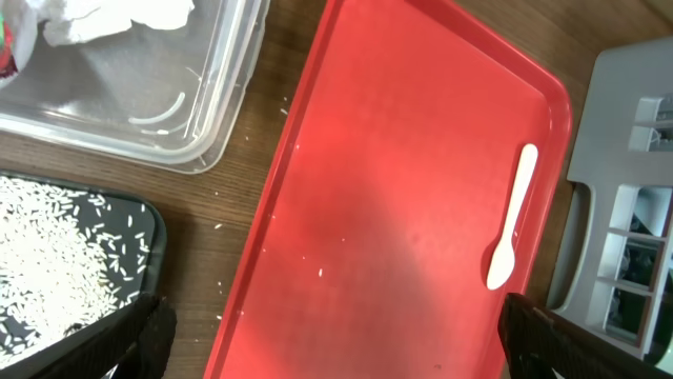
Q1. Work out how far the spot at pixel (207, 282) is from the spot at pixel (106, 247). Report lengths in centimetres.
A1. 6.9 cm

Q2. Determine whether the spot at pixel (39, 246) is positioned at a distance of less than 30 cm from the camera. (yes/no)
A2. yes

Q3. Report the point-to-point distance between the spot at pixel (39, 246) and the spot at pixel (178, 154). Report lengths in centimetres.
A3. 9.8 cm

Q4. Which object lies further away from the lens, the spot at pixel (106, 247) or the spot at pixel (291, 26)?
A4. the spot at pixel (291, 26)

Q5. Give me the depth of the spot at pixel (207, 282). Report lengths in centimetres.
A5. 24.8 cm

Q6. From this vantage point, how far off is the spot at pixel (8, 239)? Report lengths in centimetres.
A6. 20.0 cm

